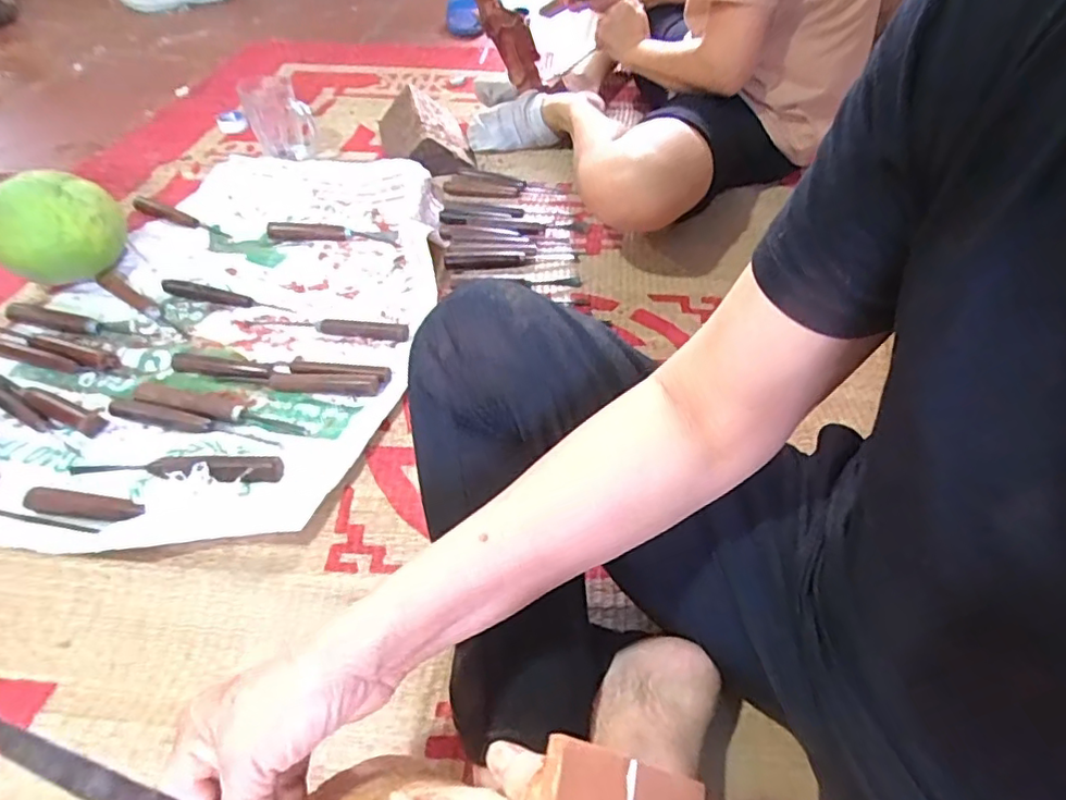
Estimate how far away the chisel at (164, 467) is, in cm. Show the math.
Endpoints: (70, 469), (283, 469)
True size ≈ 19.6 cm
Apparent size = 283 - 70 = 213 px
Focal length ≈ 640 px
Distance from the camera = focal length · true size / apparent size = 640 · 19.6 / 213 = 58.9 cm
